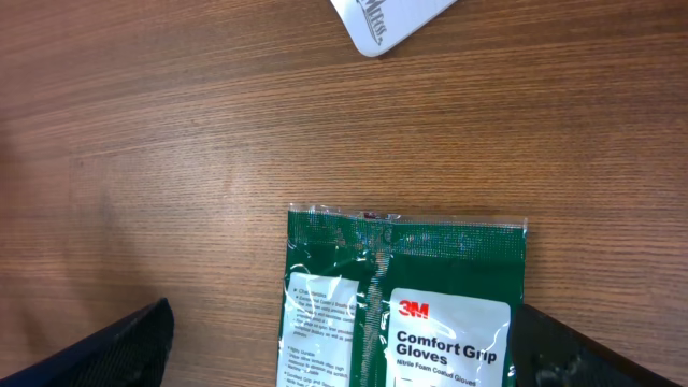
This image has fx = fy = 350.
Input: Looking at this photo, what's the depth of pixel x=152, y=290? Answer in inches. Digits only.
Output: 10.3
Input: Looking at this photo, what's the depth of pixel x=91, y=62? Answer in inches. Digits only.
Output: 12.0
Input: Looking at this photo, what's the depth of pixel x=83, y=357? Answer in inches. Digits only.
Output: 2.5
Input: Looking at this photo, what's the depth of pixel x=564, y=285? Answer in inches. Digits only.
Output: 7.4
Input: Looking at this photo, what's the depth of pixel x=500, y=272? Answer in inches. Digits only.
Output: 7.1
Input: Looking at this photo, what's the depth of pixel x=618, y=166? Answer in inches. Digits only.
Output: 7.4
